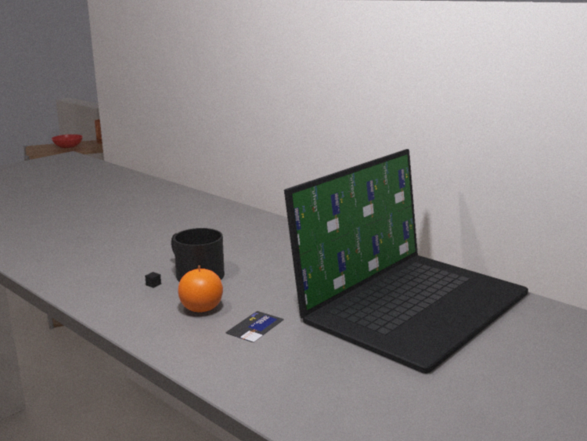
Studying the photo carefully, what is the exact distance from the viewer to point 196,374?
91.2 cm

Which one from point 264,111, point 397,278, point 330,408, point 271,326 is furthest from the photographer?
point 264,111

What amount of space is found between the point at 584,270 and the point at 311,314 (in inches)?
20.36

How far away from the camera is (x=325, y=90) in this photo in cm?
149.8

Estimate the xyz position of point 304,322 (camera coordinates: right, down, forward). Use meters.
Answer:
(0.017, 0.161, 1.044)

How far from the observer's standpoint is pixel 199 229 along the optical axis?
4.043ft

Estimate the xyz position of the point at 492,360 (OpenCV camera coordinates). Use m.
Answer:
(0.283, 0.199, 0.942)

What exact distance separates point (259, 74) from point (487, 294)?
81.9cm

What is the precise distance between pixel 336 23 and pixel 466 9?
0.310m

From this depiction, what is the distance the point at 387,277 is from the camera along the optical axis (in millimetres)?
1179

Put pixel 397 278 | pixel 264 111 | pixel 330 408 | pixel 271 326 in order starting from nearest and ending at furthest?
1. pixel 330 408
2. pixel 271 326
3. pixel 397 278
4. pixel 264 111

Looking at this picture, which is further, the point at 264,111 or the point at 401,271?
the point at 264,111

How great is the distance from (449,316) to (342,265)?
0.626 ft

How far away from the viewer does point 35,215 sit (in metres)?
1.540

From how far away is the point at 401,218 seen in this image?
122.6cm

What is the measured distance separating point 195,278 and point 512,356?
1.620 feet

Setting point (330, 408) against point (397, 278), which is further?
point (397, 278)

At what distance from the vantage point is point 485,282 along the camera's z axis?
1159 mm

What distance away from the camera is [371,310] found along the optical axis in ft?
3.475

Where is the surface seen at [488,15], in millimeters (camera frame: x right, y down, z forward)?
(352, -369, 1195)

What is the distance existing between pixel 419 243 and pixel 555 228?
11.90 inches

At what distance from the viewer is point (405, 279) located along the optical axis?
1.171 meters

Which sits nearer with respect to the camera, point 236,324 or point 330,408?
point 330,408
